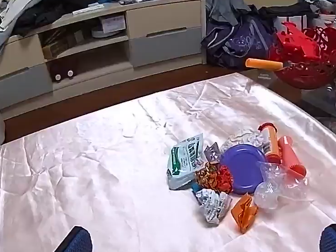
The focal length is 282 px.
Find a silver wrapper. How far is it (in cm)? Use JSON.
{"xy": [215, 204], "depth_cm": 37.2}
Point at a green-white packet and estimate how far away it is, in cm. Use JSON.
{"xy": [185, 161], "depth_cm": 46.6}
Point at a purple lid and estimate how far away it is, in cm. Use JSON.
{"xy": [244, 166], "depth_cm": 42.2}
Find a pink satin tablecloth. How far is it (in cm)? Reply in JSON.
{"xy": [71, 202], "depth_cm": 41.6}
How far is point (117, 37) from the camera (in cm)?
151.1
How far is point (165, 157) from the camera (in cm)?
50.0
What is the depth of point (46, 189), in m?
0.44
